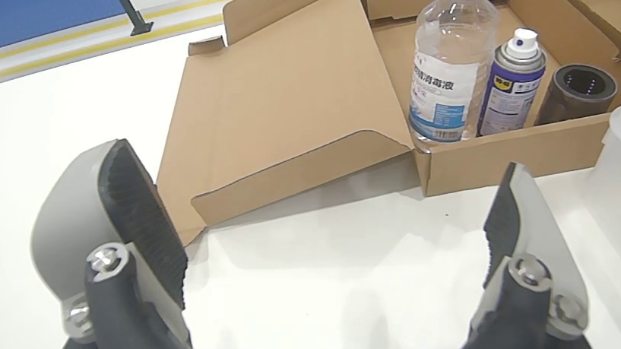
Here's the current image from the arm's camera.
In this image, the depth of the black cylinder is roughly 0.32 m.
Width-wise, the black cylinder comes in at 0.06 m.
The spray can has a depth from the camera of 0.29 m.
